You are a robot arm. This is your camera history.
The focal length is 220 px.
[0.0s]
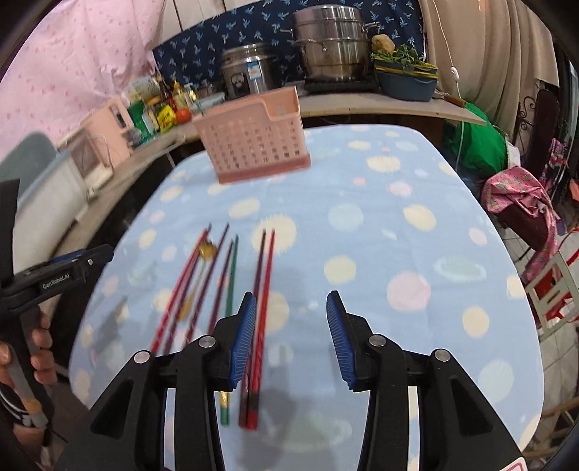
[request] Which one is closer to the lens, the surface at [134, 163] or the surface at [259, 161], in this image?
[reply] surface at [259, 161]
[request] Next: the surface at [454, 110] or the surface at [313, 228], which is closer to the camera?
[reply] surface at [313, 228]
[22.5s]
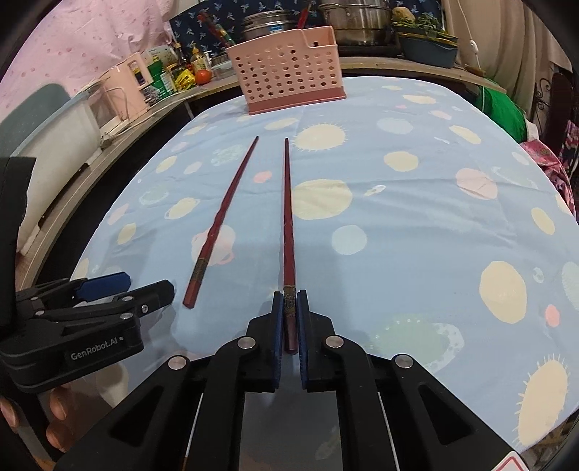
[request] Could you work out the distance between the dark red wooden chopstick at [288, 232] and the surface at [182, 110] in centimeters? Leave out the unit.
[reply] 70.5
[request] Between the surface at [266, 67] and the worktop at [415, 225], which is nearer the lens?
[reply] worktop at [415, 225]
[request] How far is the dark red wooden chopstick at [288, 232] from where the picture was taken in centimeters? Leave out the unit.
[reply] 16.2
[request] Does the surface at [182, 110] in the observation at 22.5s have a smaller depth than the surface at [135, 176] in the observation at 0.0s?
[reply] nope
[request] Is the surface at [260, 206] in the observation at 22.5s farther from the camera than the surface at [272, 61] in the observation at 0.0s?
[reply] nope
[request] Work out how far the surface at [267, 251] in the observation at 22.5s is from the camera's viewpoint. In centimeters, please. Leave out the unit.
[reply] 15.8
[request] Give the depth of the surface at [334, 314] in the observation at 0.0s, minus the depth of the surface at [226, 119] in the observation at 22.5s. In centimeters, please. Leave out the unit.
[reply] -29.0
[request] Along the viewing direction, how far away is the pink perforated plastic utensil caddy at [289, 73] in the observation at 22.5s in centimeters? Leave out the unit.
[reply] 29.8
